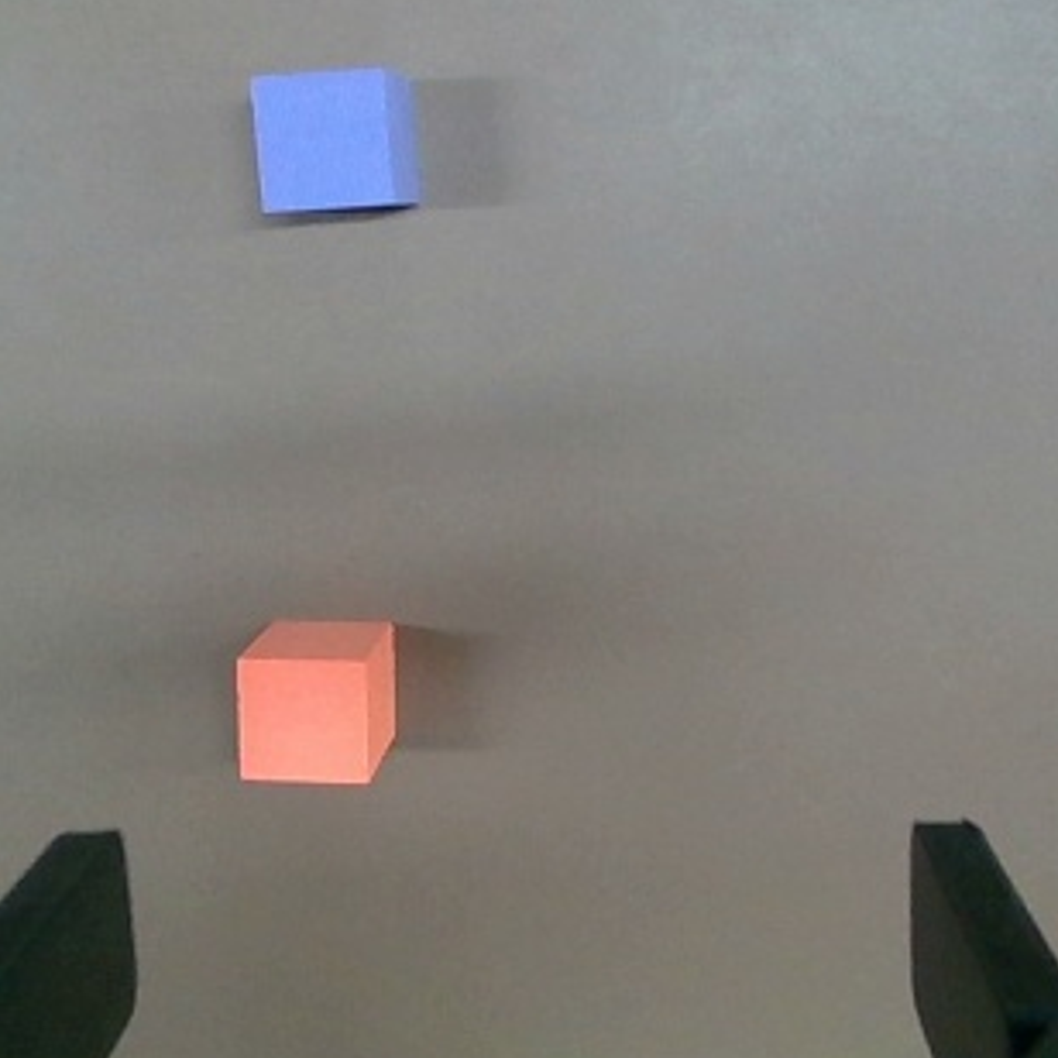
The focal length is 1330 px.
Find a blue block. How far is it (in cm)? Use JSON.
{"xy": [338, 128], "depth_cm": 58.1}
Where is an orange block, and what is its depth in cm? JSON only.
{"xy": [314, 685], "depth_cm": 61.8}
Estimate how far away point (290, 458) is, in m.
0.67
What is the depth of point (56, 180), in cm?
65.2
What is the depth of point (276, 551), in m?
0.67
